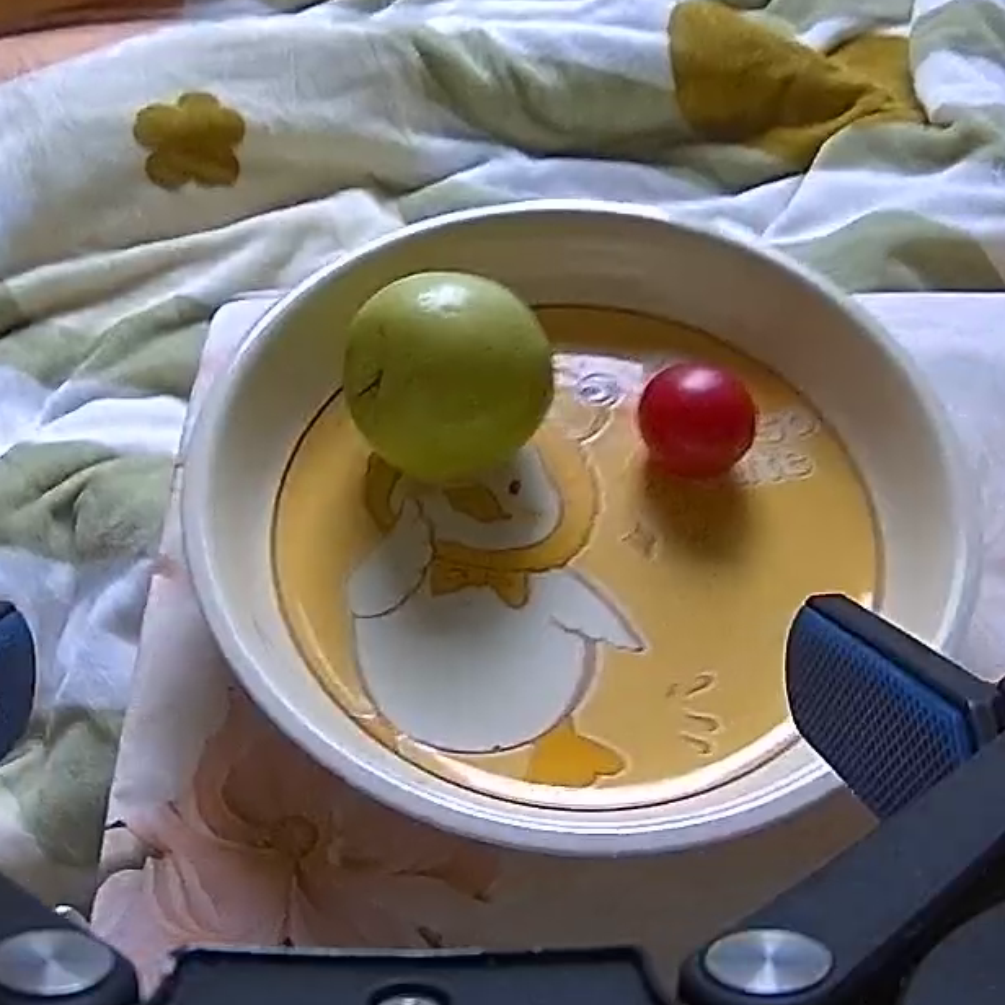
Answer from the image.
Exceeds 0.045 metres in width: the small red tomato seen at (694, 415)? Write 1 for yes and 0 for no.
0
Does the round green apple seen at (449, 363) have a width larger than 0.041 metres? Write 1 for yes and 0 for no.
1
